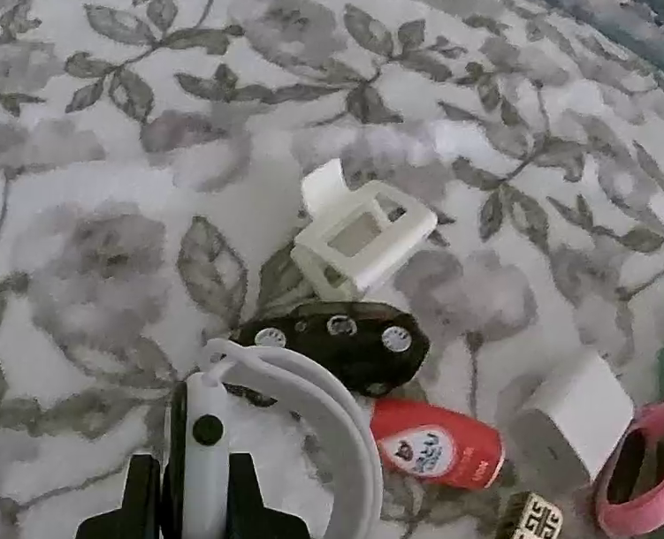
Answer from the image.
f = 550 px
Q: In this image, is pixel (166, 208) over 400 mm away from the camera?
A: no
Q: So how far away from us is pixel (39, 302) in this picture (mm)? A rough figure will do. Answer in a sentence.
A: Pixel (39, 302) sits about 189 mm away.
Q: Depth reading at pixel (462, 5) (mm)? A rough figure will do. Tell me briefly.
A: Depth: 347 mm.
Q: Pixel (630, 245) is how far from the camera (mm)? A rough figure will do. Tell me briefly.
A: Estimated at 276 mm.
